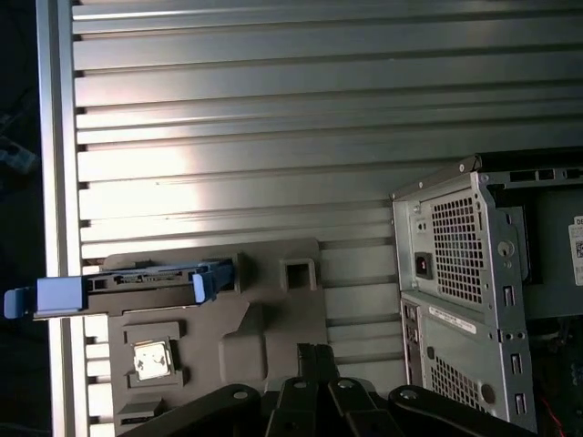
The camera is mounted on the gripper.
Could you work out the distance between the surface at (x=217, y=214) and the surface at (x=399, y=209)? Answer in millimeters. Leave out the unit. 187
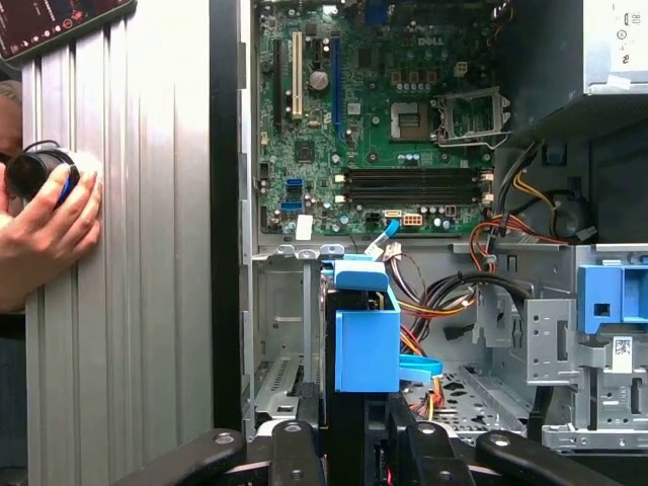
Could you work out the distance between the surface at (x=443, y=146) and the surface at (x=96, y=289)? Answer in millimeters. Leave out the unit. 411
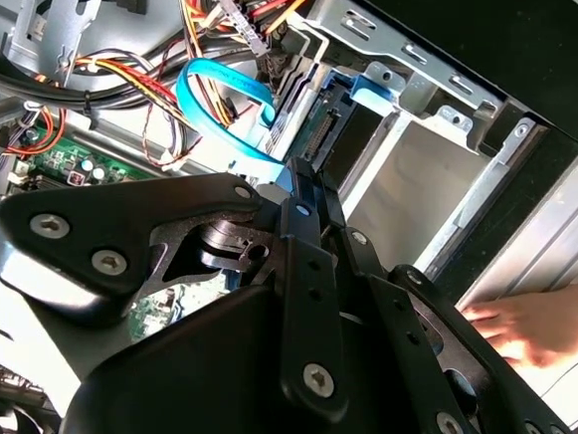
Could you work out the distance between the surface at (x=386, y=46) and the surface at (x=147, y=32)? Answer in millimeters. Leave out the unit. 202
